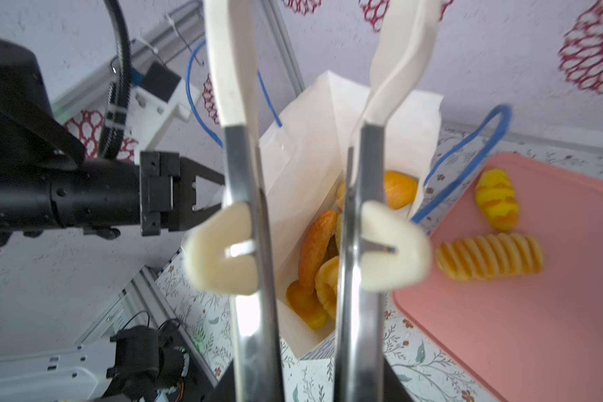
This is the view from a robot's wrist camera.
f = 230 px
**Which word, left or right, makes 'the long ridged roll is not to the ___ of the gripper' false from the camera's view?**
right

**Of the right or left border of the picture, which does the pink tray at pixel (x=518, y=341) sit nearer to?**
right

